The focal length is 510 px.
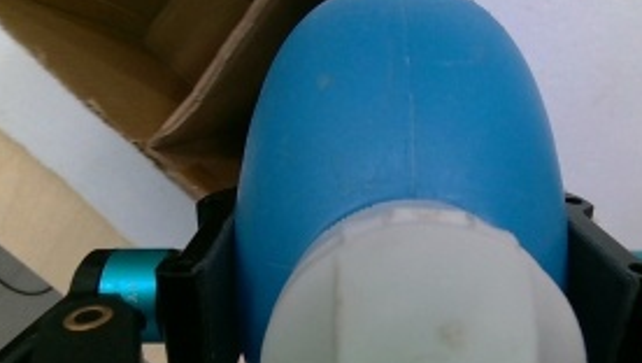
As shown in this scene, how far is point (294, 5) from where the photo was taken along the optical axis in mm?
222

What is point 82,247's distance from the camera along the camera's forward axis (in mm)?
401

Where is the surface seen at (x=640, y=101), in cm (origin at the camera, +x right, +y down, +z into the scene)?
(21.0, -5.3, 32.3)

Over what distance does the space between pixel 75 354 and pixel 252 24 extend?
145 millimetres

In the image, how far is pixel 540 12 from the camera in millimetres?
326

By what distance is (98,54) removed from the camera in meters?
0.250

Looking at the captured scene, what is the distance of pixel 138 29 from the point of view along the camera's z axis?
0.344 meters

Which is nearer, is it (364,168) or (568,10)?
(364,168)

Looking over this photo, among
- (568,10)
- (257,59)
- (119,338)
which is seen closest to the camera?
(119,338)

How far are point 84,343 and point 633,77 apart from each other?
14.14 inches

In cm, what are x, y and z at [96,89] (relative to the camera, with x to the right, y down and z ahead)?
(-9.0, -3.7, 20.8)

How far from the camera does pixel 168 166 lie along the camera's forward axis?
19.1 cm

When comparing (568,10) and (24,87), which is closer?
(568,10)

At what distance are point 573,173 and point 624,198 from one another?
39 mm

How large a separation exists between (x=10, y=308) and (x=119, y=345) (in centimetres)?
124.7

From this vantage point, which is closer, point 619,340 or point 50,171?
point 619,340

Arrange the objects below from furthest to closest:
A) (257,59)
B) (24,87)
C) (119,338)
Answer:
(24,87), (257,59), (119,338)

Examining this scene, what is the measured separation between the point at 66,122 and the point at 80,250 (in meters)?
0.101

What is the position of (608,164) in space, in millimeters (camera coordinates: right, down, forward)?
(193, -12, 329)

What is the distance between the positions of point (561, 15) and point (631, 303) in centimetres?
30.4

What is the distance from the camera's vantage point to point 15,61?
37.2 cm

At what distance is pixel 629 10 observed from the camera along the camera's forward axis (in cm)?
31.9

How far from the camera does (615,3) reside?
1.049 ft
